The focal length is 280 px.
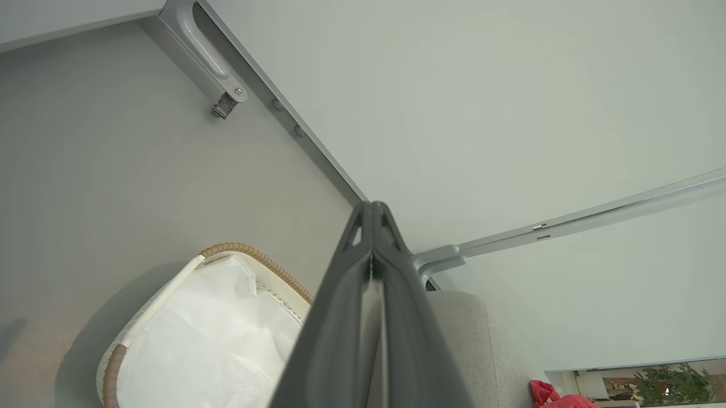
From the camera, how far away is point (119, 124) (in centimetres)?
44.1

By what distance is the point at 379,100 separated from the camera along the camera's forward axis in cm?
64.3

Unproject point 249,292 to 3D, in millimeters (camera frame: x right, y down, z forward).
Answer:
(-179, 154, 434)

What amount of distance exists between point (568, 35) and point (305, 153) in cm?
65.0

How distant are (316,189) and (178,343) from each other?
49.5 centimetres

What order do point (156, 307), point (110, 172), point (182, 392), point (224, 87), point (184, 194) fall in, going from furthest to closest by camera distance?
point (224, 87), point (184, 194), point (110, 172), point (182, 392), point (156, 307)

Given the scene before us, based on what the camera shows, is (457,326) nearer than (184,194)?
No

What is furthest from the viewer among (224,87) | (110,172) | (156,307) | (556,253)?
(556,253)

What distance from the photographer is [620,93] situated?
53.4cm

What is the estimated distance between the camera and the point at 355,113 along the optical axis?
0.68m

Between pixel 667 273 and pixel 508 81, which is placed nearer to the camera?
pixel 508 81

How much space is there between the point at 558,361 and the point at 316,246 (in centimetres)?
130.6

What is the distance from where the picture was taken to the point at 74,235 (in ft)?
1.16

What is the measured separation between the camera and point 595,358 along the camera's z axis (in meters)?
1.16

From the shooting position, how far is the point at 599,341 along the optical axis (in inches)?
42.20

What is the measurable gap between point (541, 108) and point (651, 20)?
0.22 metres

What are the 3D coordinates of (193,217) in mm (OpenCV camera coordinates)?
(-303, 40, 492)

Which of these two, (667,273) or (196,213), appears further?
(667,273)

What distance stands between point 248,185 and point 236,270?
0.839ft

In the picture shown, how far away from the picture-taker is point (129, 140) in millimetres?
447

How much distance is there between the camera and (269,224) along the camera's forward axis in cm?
62.2

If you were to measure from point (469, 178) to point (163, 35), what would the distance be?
2.524ft

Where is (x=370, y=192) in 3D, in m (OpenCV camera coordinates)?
(0.023, -0.007, 0.827)
